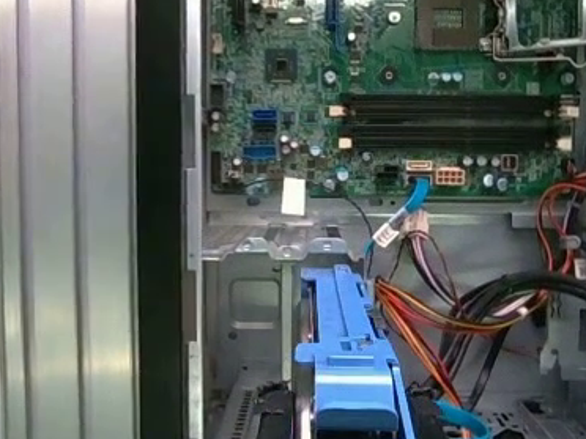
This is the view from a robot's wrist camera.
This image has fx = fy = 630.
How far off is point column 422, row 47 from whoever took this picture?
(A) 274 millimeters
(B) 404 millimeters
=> B
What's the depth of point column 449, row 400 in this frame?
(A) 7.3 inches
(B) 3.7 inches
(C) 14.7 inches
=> C
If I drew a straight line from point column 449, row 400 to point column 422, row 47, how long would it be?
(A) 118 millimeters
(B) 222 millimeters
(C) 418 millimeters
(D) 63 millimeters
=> B
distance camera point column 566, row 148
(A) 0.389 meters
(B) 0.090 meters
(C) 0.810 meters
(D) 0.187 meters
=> A
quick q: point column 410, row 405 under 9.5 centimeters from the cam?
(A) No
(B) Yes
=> A
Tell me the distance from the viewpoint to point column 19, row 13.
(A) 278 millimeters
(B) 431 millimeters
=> B
